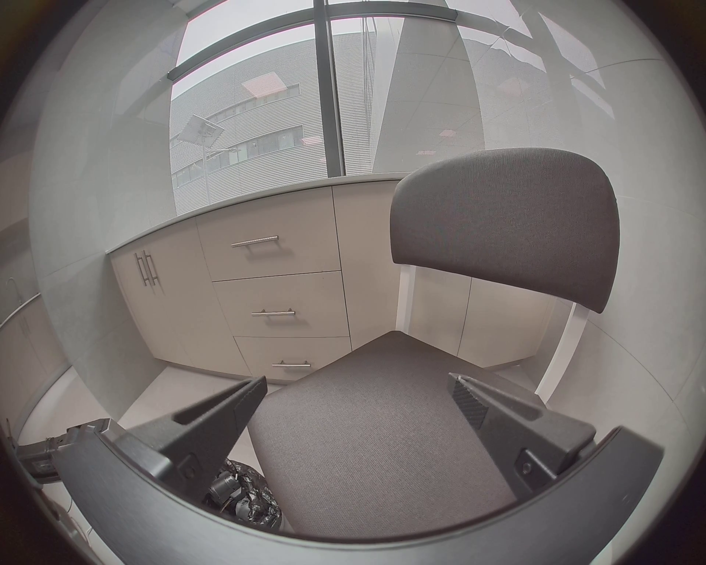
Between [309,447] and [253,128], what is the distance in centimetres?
124.5

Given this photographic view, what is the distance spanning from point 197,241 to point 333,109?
805 mm

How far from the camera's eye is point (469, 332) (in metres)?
0.567

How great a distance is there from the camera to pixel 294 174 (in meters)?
0.854

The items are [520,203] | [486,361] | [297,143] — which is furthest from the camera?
[297,143]

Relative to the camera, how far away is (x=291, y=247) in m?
0.497

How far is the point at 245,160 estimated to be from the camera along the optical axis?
2.708 feet

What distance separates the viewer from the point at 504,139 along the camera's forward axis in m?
0.615

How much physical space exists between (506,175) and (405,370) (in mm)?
349

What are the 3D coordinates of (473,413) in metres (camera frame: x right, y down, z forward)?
(0.051, 0.056, 0.063)

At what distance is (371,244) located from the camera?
0.486 m

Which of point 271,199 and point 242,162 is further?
point 242,162

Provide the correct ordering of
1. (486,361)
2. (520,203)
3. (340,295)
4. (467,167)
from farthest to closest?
1. (486,361)
2. (340,295)
3. (467,167)
4. (520,203)

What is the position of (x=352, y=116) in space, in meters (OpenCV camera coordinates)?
(-0.006, -0.791, 0.722)

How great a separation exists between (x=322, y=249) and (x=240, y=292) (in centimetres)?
31.7

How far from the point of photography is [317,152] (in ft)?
2.647

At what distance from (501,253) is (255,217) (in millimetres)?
553

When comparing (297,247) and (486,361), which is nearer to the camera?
(297,247)

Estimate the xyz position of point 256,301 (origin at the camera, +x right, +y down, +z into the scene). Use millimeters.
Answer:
(-315, 60, 571)

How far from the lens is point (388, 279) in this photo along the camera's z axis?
52.1 centimetres

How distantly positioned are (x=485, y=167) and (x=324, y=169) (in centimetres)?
80.5

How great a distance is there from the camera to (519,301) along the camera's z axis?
0.511 m
